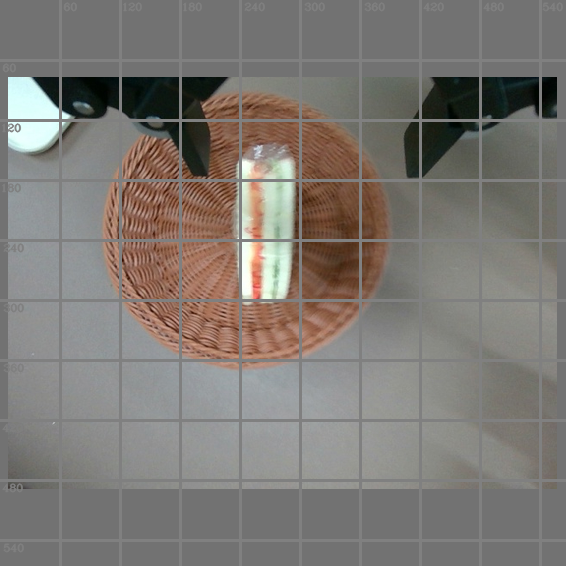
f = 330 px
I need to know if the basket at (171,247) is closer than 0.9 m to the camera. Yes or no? yes
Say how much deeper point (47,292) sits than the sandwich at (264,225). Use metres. ~0.079 m
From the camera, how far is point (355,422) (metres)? ~0.366 m
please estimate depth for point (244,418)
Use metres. ~0.363 m
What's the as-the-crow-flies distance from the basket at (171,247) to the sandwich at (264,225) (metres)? ~0.133 m
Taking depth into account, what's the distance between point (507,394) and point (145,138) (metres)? ~0.489 m
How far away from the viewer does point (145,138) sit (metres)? ~0.350 m
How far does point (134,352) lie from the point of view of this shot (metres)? ~0.370 m
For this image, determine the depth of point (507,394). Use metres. ~0.376 m
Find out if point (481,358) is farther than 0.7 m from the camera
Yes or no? no
